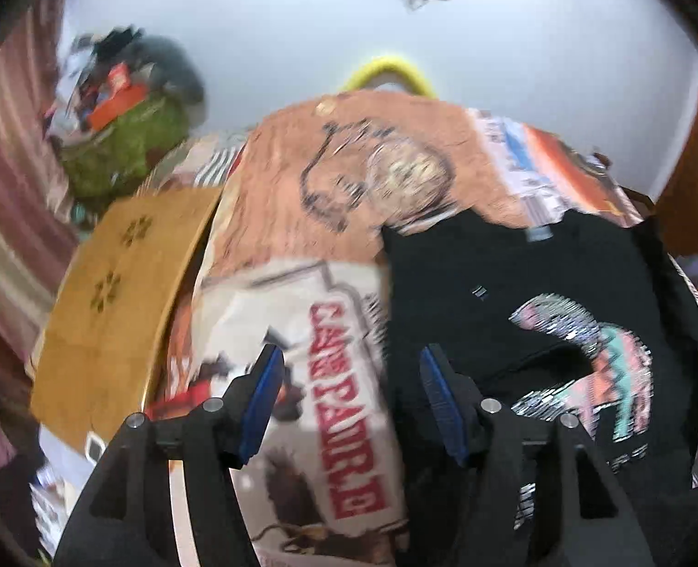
The tan mat at x=117, y=294 is at a depth of 338 millimeters.
Between point x=401, y=132 and the printed bedspread at x=305, y=350, the one closer to the camera is the printed bedspread at x=305, y=350.
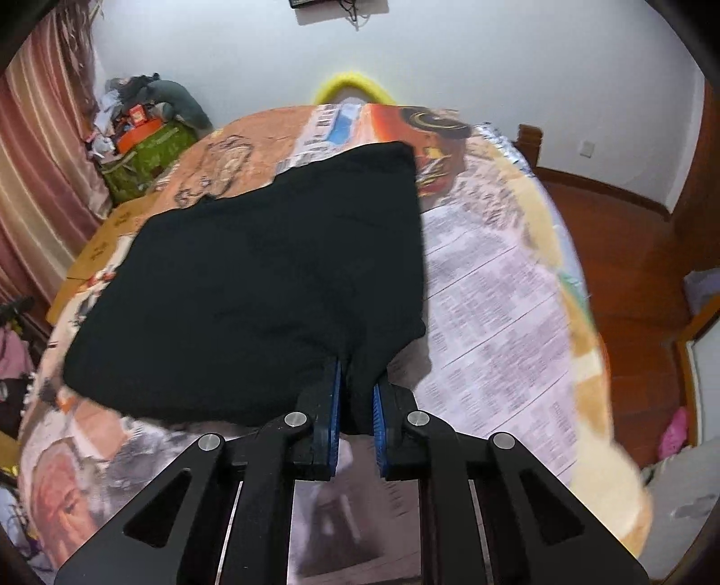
Point x=468, y=317 is at a depth of 156 millimeters.
Between point x=373, y=533 and the black garment at x=270, y=279, the one closer to the camera is point x=373, y=533.
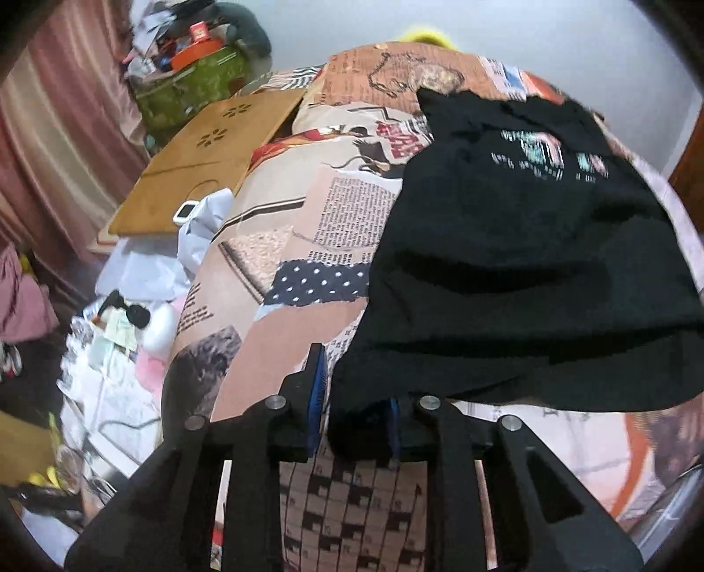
The shared bedspread at x=281, y=229 is at a depth of 229 millimeters.
Between the print-covered bed at x=307, y=219 and the black shirt at x=519, y=263, the one closer to the camera is the black shirt.
